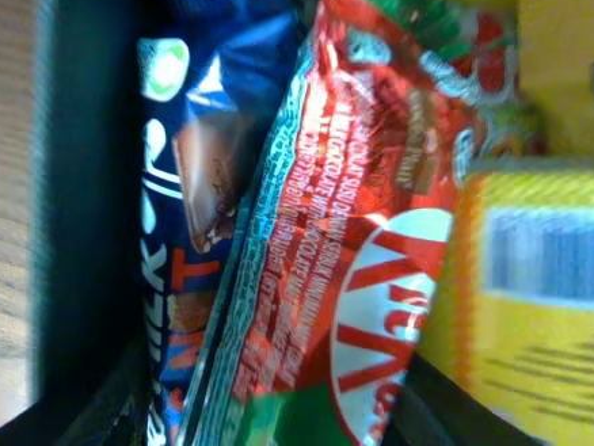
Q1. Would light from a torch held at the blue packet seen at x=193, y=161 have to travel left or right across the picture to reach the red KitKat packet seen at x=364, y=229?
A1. right

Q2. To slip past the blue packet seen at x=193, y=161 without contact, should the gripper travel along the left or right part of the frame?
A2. right

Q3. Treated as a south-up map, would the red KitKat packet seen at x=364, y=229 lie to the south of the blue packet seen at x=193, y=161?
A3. no

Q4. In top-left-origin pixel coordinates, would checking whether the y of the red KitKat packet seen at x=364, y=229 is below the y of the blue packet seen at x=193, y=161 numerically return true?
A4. no

